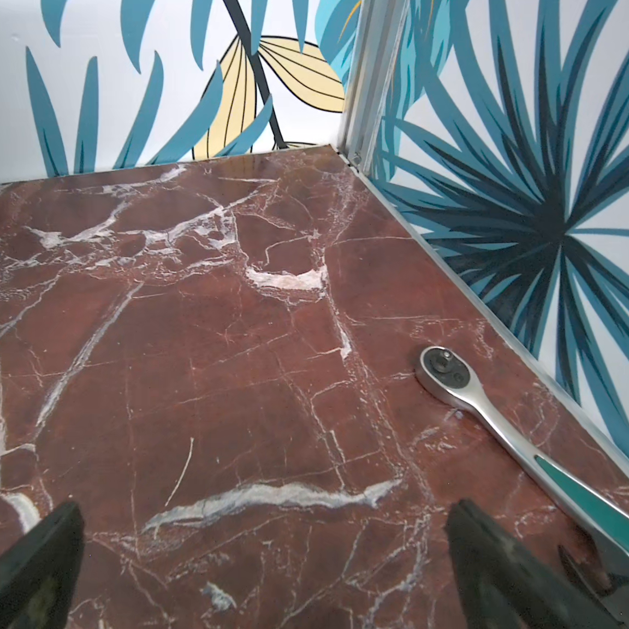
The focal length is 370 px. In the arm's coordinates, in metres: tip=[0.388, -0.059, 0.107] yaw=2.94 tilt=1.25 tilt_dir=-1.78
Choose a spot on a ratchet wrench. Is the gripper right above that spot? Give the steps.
Ratchet wrench: at (541, 457)
Spot straight below the gripper: (256, 596)
Gap right in the image ≈ 0.151 m
Gap up in the image ≈ 0.058 m
Image right, in the arm's axes = (cos(yaw), sin(yaw)) = (cos(2.94), sin(2.94)) = (-0.980, 0.200)
Image up, in the arm's axes = (-sin(yaw), cos(yaw)) = (-0.200, -0.980)
Move = gap right × image right + gap up × image up = 0.151 × (-0.980, 0.200) + 0.058 × (-0.200, -0.980) = (-0.160, -0.027) m
Target = tip + move = (0.388, -0.059) + (-0.160, -0.027) = (0.228, -0.086) m
Length of the move = √((-0.160)² + (-0.027)²) = 0.162 m
Lined up (within 0.02 m)? 0.162 ≥ 0.02, so no
